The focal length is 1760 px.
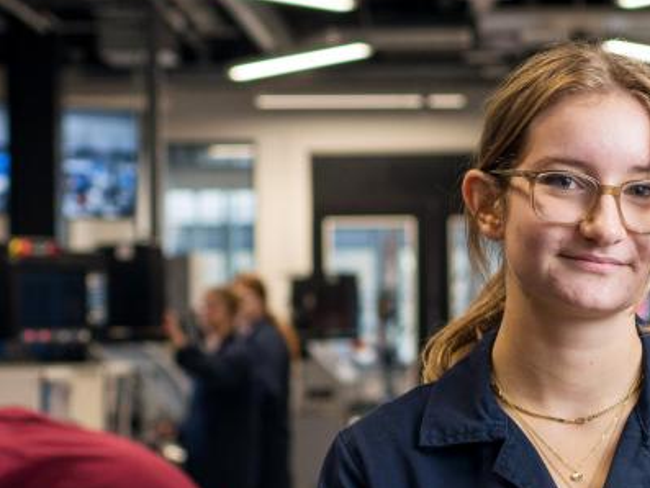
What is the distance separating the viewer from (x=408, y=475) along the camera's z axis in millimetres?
1492

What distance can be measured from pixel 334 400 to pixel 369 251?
16.8ft

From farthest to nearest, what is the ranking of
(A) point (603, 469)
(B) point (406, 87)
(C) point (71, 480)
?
(B) point (406, 87) > (C) point (71, 480) > (A) point (603, 469)

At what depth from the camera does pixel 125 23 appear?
1195 cm

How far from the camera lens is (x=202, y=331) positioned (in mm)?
8205

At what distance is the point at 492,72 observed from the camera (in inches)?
569

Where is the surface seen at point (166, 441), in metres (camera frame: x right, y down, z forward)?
(-0.69, 0.87, 7.74)

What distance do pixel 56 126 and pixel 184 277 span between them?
3.35 m

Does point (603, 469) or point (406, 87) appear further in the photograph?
point (406, 87)

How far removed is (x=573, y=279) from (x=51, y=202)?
11444 millimetres

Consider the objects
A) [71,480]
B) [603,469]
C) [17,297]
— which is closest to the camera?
[603,469]

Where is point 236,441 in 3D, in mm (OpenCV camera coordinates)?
(-380, 856, 7636)

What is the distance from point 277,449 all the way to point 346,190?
7.42 metres

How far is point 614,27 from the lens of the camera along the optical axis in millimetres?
11102

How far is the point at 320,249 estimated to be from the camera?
15.2 meters

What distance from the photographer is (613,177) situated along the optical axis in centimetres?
145

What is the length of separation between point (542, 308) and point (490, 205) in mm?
112

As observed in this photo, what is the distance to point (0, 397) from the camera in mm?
5965

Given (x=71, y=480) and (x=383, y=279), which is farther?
(x=383, y=279)

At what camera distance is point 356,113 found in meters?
15.2

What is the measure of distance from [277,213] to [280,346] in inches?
288

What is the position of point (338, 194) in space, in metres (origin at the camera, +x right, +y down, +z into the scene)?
(0.12, -0.43, 15.27)
